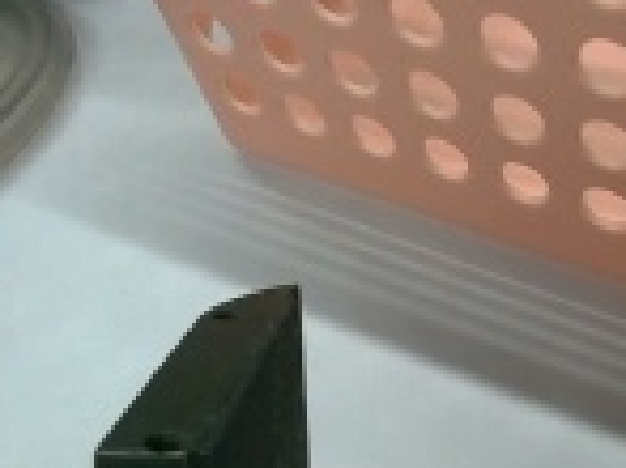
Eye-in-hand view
Which of these two is further from the camera: pixel (517,146), pixel (287,236)? pixel (287,236)
I'd like to know the distance between pixel (517,146) and pixel (104,287). 3.5 in
From this vantage point, how far off is pixel (389,253)? 7.1 in
depth from camera for pixel (504,99) 5.5 in
